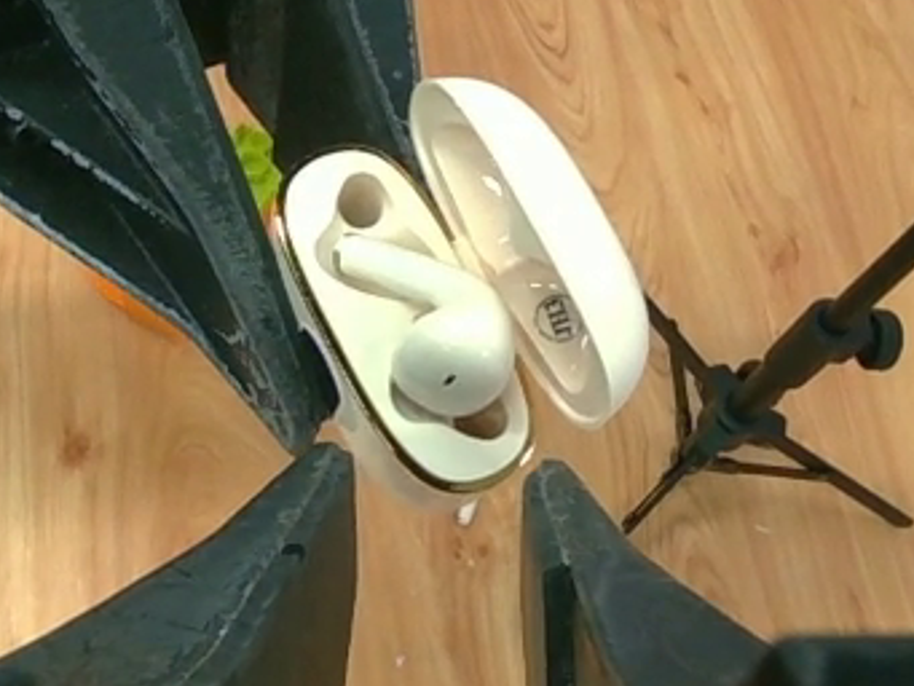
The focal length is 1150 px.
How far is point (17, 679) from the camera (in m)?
0.077
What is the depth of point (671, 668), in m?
0.078
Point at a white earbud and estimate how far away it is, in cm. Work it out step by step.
Location: (457, 349)
Edges: (400, 248), (480, 408)
Apparent span = sqrt((480 - 400)**2 + (408 - 248)**2) = 179 px
True span ~ 2.5 cm
Distance from the camera = focal length * true span / apparent span = 1150 * 2.5 / 179 = 16.1 cm
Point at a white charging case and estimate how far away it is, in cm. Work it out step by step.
Location: (505, 221)
Edges: (328, 362), (595, 203)
Apparent span = sqrt((595 - 328)**2 + (362 - 203)**2) = 311 px
True span ~ 4.2 cm
Distance from the camera = focal length * true span / apparent span = 1150 * 4.2 / 311 = 15.5 cm
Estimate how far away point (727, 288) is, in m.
0.572
